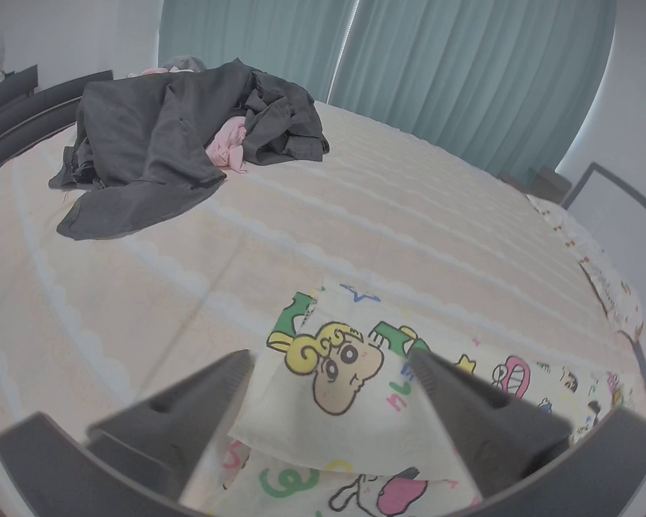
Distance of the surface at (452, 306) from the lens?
It's roughly 174 millimeters from the lens.
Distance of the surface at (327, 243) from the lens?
It's roughly 193 millimeters from the lens.
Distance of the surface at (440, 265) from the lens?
It's roughly 211 millimeters from the lens.
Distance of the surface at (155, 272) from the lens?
It's roughly 129 millimeters from the lens.
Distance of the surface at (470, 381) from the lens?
It's roughly 62 millimeters from the lens.
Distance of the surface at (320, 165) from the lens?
It's roughly 319 millimeters from the lens.
